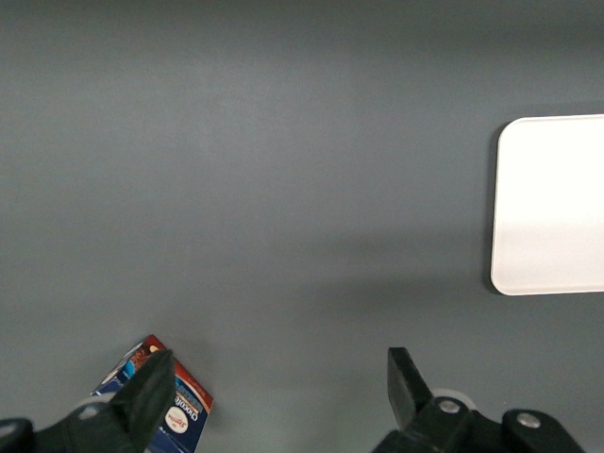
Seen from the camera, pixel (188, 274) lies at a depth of 537 millimeters.
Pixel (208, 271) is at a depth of 536 millimeters.
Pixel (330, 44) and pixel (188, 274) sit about 372 millimeters from each other.
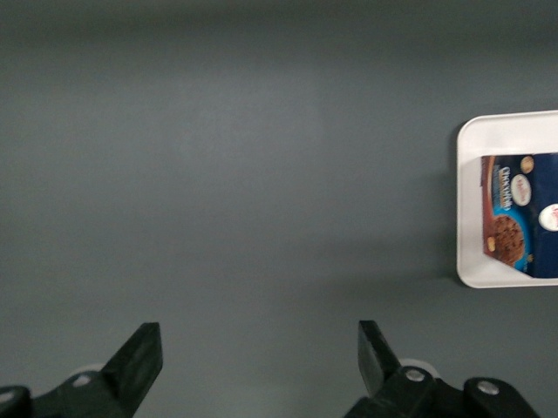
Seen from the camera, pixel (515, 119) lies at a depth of 470 millimeters.
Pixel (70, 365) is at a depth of 585 millimeters.
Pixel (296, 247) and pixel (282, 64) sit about 275 millimeters from each other.
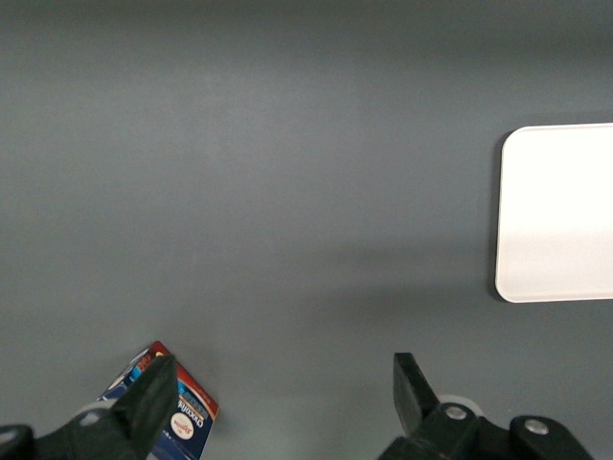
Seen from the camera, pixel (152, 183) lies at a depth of 524 millimeters.
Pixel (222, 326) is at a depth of 583 millimeters.
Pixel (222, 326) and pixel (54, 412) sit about 323 millimeters from each other.
